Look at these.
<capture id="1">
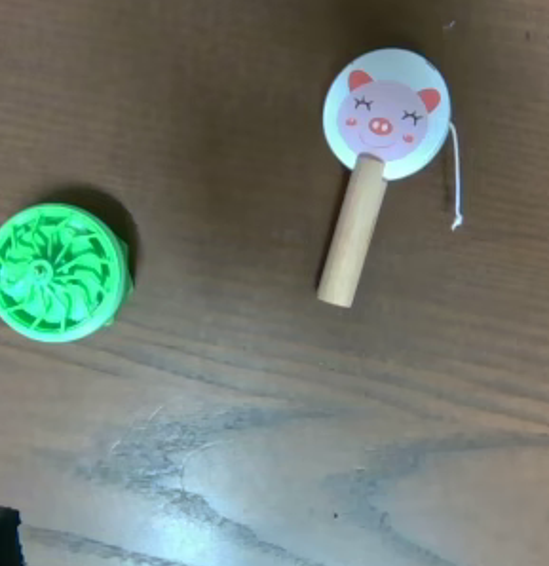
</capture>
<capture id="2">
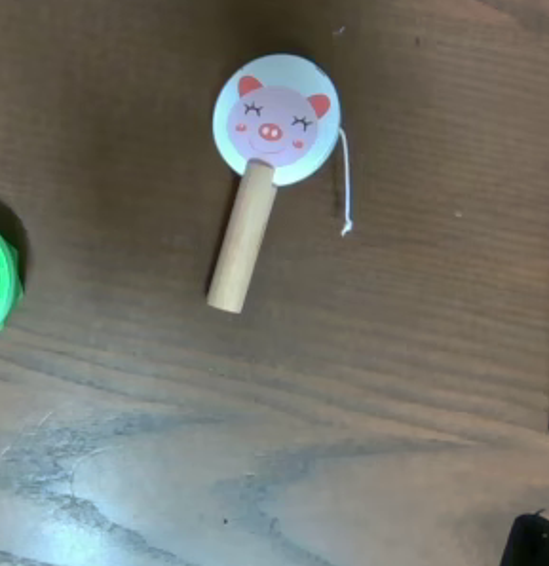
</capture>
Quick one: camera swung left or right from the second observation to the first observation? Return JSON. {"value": "left"}
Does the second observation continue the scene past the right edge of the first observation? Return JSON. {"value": "yes"}
